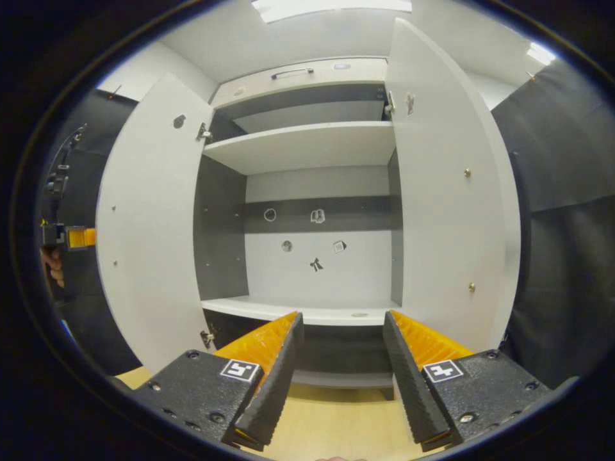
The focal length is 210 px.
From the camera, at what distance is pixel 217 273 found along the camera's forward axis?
31.9cm

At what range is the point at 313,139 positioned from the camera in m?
0.24

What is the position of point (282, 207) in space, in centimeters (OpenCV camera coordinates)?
(-4.8, -4.8, 38.3)

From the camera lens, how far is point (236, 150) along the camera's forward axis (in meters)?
0.26

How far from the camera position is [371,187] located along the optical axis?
32.8 cm

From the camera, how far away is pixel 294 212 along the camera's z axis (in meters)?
0.38

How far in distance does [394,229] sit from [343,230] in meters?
0.09

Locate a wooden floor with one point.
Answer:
[328, 429]

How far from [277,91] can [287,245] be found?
29.5cm

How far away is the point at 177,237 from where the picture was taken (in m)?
0.23

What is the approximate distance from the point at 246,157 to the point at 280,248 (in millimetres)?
196

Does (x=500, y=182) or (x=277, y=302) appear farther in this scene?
(x=277, y=302)

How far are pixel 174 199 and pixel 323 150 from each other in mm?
218

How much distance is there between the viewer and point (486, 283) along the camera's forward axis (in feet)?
0.17

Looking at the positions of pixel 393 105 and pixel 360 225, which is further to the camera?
pixel 360 225

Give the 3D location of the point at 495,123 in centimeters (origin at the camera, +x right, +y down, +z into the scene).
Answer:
(6.3, -4.5, 3.9)

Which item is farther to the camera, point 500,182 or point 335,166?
point 335,166

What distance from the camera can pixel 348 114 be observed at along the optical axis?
0.918 feet
